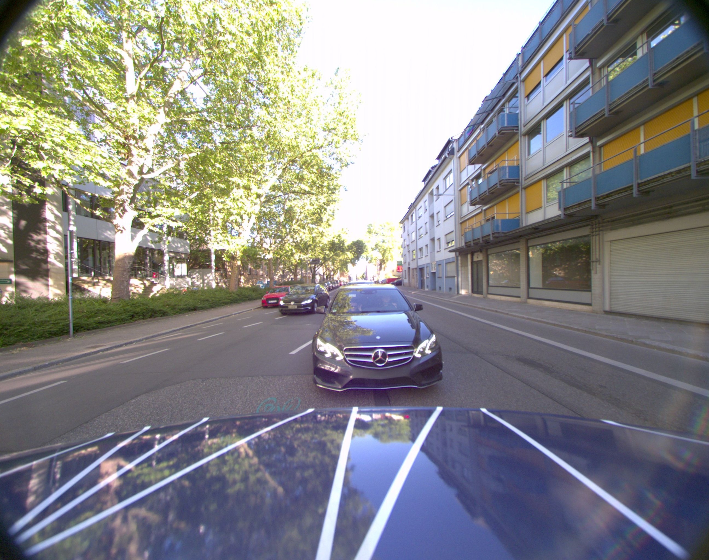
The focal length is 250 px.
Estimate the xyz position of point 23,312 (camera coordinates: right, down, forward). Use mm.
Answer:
(-10077, 909, 7538)

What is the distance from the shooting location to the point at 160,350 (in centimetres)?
676

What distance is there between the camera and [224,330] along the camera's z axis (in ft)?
30.5

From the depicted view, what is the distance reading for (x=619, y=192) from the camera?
6900 millimetres

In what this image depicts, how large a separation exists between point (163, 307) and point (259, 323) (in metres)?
5.18

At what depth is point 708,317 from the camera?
6.26 metres

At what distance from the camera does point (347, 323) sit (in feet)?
14.5

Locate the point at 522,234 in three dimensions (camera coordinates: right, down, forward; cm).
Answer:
(806, -233, 1201)

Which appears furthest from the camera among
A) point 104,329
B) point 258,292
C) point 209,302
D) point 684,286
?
point 258,292

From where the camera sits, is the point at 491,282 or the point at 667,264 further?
the point at 491,282

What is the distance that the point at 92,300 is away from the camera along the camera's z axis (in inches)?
380

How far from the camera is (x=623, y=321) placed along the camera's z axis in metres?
8.16

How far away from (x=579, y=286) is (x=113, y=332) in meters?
24.9

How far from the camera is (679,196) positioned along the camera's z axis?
6.40 metres

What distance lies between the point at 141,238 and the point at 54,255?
7727 mm

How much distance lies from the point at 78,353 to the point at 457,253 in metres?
22.4

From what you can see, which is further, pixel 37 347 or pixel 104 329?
pixel 104 329

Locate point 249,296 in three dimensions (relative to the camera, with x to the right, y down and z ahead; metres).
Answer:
(-8.47, 1.08, 19.75)

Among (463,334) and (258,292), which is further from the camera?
(258,292)

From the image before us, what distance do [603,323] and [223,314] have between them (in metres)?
16.1

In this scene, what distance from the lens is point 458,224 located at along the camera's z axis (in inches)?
835

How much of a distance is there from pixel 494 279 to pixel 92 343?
1970 centimetres

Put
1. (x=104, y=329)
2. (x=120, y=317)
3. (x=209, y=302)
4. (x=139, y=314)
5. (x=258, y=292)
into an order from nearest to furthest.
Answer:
1. (x=104, y=329)
2. (x=120, y=317)
3. (x=139, y=314)
4. (x=209, y=302)
5. (x=258, y=292)
